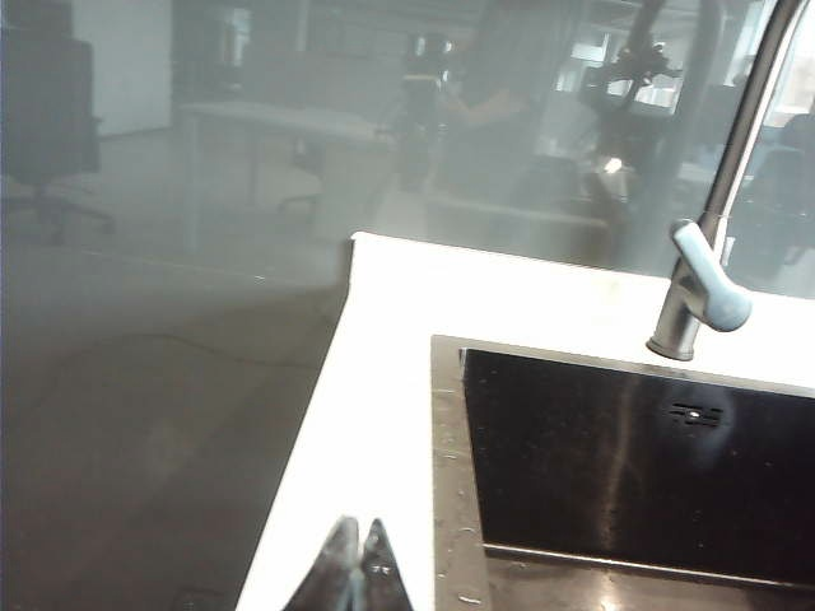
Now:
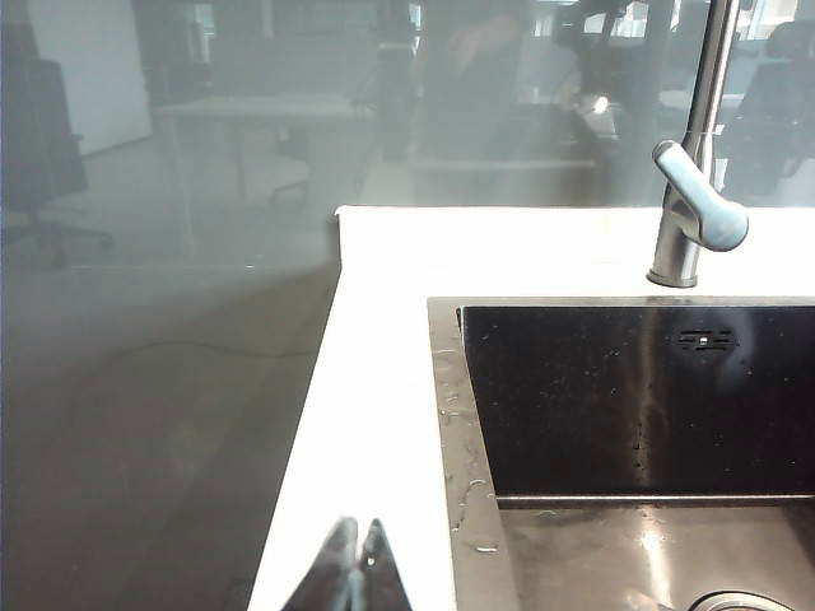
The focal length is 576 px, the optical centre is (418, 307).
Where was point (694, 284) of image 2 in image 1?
[691, 358]
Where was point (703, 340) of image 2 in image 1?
[693, 415]
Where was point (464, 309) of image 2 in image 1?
[466, 351]
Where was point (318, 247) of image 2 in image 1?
[326, 266]
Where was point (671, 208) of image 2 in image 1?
[679, 281]
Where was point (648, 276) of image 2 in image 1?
[648, 345]
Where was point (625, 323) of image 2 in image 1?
[621, 388]
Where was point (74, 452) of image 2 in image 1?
[51, 435]
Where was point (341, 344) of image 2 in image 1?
[344, 369]
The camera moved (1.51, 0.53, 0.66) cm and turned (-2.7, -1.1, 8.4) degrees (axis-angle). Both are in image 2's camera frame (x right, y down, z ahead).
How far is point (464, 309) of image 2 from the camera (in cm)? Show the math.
In image 1: (466, 351)
Lens distortion: small
With the camera's turn undone = (466, 351) rotated by (2.7, 1.1, -8.4) degrees = (481, 316)
Disparity in x = 481 − 464 = 17 px
Pixels from centre = 481 − 418 = 63 px
Depth = (focal length × move right − pixels from centre × move ahead) / disparity = (576 × 1.51 − 63 × 0.66) / 17 = (869.76 − 41.58) / 17 = 828.18 / 17 = 48.7 cm
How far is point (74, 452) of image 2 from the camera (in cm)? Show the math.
In image 1: (51, 435)
Lens distortion: small
With the camera's turn undone = (51, 435) rotated by (2.7, 1.1, -8.4) degrees = (90, 456)
Disparity in x = 90 − 74 = 16 px
Pixels from centre = 90 − 418 = -328 px
Depth = (focal length × move right − pixels from centre × move ahead) / disparity = (576 × 1.51 − (-328) × 0.66) / 16 = (869.76 − (-216.48)) / 16 = 1086.24 / 16 = 67.9 cm
